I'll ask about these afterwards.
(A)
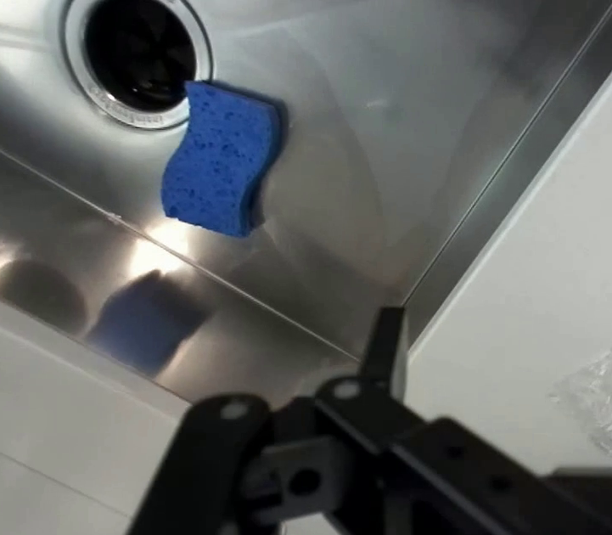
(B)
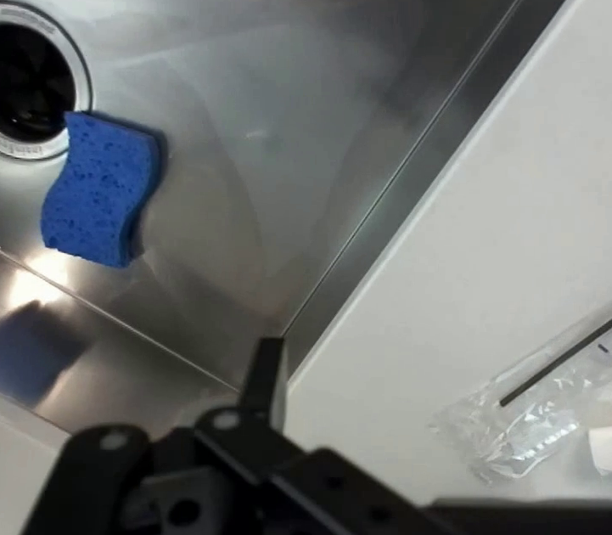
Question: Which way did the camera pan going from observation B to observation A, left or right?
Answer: Left

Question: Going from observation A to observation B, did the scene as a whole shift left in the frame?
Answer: Yes

